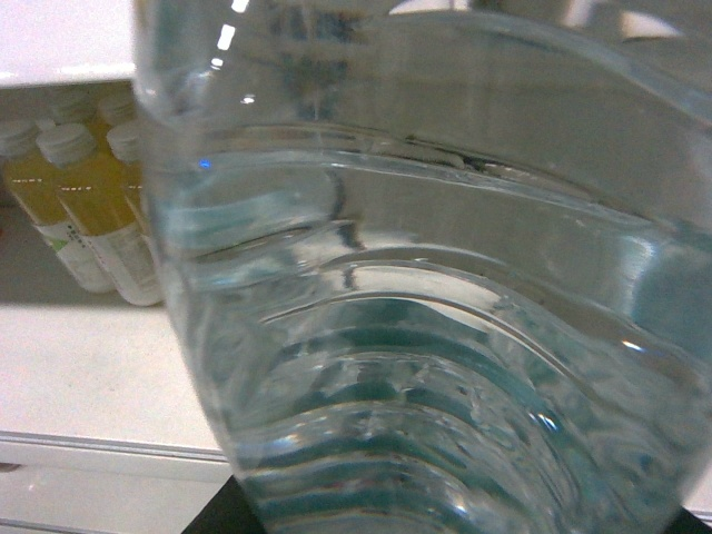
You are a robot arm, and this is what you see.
depth of the surface at (x=41, y=211): 39.6 cm
more remote of the surface at (x=306, y=466) and the surface at (x=32, y=372): the surface at (x=32, y=372)
viewer distance to the surface at (x=18, y=342): 44.2 cm
the surface at (x=116, y=304) depth from viewpoint: 46.3 cm
the surface at (x=68, y=250) observed depth: 42.3 cm
